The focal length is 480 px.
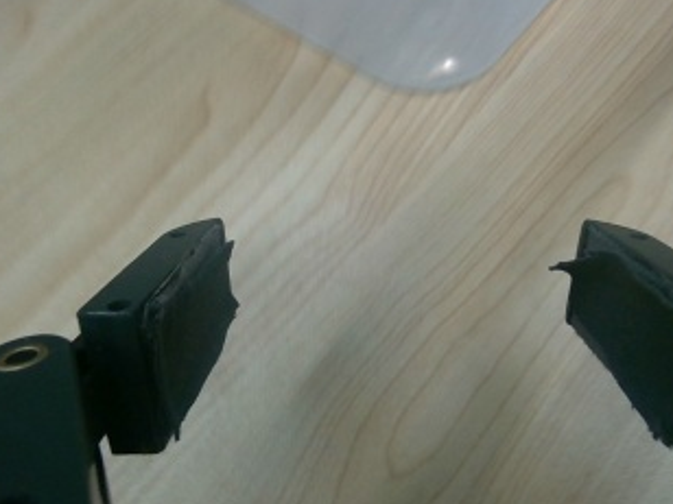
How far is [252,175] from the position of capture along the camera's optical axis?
155 mm

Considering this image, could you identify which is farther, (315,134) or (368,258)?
(315,134)

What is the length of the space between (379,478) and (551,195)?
91 millimetres

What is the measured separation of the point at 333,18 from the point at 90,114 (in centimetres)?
9.5

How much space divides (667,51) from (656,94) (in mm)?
19

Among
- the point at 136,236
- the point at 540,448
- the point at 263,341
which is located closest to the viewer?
the point at 540,448

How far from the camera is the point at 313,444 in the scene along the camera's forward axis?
120mm

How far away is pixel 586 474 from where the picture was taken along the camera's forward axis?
0.11m

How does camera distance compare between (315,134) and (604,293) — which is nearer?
(604,293)

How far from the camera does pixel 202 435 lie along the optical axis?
0.13 m

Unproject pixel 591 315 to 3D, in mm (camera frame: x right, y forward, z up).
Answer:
(53, 94, -13)

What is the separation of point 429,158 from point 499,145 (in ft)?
0.07

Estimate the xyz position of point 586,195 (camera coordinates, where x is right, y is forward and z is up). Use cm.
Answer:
(7.2, 13.3, 1.6)

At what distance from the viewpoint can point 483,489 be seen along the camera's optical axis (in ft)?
0.36

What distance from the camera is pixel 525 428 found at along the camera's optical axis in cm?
11.2

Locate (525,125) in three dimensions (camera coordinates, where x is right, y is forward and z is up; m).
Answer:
(0.059, 0.145, 0.040)

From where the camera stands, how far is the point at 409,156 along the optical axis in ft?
0.48

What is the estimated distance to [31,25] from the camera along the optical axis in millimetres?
204

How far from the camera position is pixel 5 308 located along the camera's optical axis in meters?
0.15

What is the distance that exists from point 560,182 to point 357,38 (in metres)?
0.09

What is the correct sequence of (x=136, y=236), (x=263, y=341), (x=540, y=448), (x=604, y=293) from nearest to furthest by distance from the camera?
1. (x=604, y=293)
2. (x=540, y=448)
3. (x=263, y=341)
4. (x=136, y=236)

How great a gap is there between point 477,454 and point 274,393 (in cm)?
5.4
